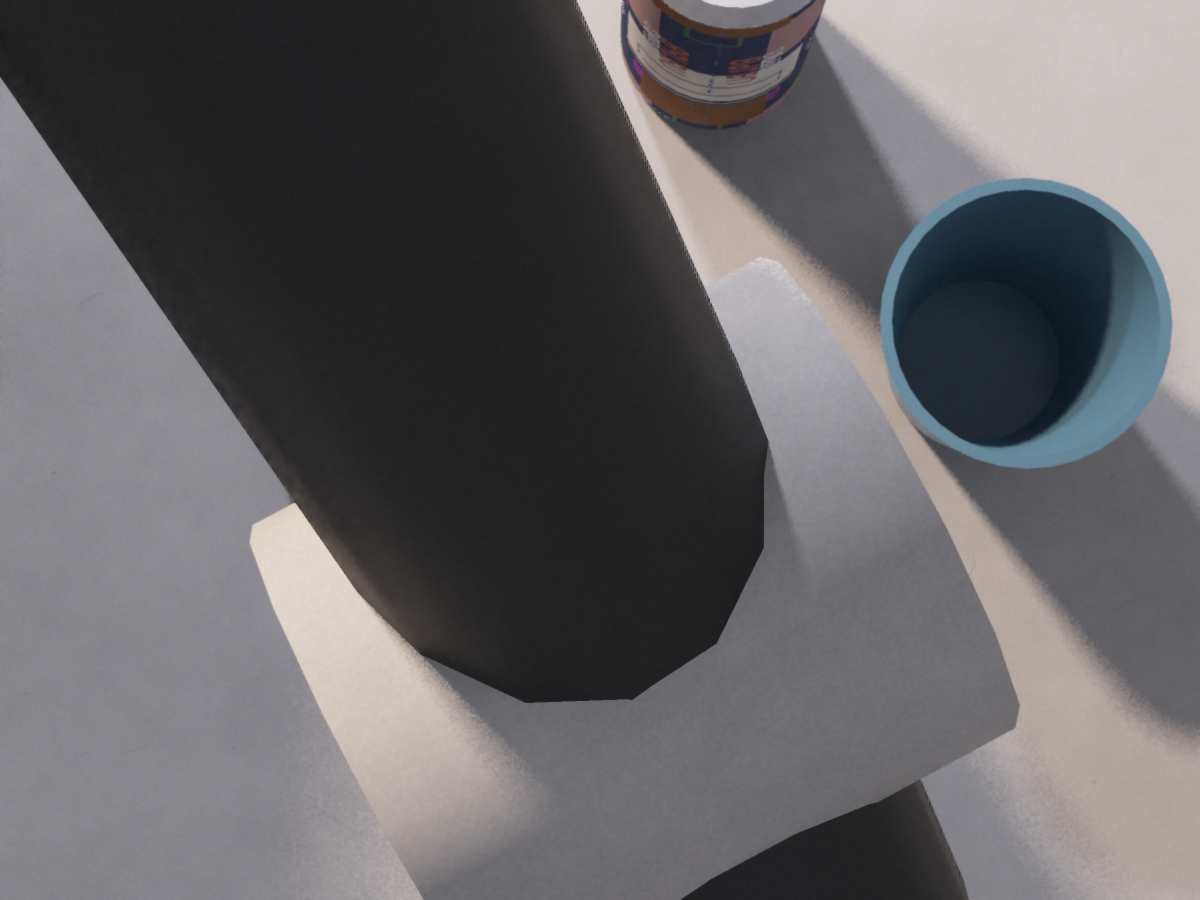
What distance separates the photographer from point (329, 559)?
370mm

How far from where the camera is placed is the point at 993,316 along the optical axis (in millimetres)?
778

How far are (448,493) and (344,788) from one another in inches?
18.18

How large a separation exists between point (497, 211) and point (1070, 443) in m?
0.428

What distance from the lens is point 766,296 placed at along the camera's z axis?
378 millimetres

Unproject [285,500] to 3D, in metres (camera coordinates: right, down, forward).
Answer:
(-0.088, 0.014, 0.777)

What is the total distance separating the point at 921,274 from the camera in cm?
73.8

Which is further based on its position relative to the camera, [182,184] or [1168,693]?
[1168,693]

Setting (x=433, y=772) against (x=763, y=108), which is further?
(x=763, y=108)

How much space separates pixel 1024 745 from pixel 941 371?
4.21 inches

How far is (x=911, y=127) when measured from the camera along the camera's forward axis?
2.578ft

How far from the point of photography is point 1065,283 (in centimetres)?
74.9

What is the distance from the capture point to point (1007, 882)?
77.0 centimetres

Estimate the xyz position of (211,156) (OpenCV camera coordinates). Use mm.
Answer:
(-39, -29, 276)

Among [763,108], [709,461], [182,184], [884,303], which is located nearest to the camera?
[182,184]

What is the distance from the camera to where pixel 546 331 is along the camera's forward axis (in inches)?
12.09

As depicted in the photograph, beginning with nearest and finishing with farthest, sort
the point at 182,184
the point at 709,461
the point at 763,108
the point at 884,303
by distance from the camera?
the point at 182,184, the point at 709,461, the point at 884,303, the point at 763,108

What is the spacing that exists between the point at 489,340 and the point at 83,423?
1.618ft

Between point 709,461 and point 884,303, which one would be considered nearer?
point 709,461

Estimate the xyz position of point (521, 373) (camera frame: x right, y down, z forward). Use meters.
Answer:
(-0.009, -0.009, 0.310)

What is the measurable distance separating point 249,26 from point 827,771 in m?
0.151

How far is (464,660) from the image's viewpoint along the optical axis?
1.162 ft

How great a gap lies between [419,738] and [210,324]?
77 mm
